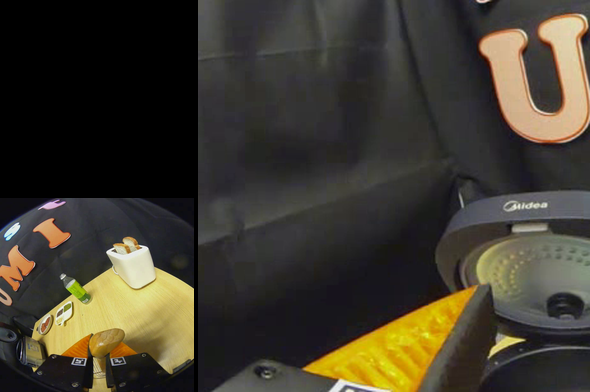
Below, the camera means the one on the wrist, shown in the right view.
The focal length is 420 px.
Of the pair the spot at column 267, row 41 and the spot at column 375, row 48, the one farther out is the spot at column 375, row 48.
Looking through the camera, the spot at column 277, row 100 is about 88.1 centimetres away.
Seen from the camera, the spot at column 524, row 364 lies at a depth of 43.8 centimetres.
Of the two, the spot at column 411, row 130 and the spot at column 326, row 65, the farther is the spot at column 411, row 130.
